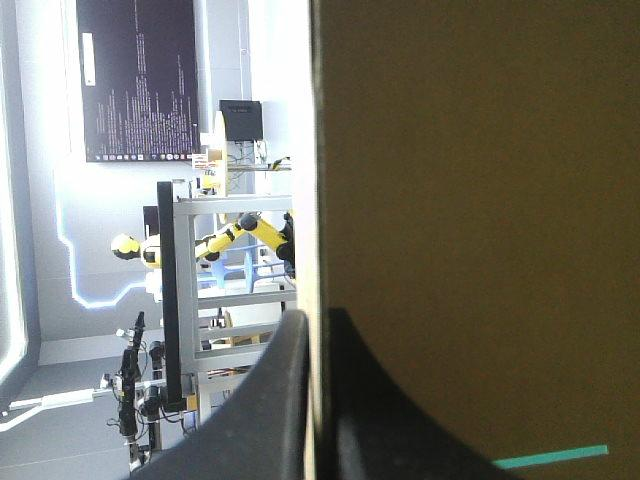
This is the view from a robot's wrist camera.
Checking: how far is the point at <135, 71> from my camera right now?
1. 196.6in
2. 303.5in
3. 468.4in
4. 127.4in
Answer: 1. 196.6in
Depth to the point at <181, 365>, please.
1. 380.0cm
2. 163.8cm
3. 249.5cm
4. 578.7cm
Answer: 2. 163.8cm
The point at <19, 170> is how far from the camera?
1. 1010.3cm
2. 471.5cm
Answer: 2. 471.5cm
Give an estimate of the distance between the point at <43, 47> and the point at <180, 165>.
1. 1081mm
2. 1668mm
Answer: 2. 1668mm
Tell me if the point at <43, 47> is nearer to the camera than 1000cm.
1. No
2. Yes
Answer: 2. Yes
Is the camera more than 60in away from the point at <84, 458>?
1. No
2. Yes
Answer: 2. Yes
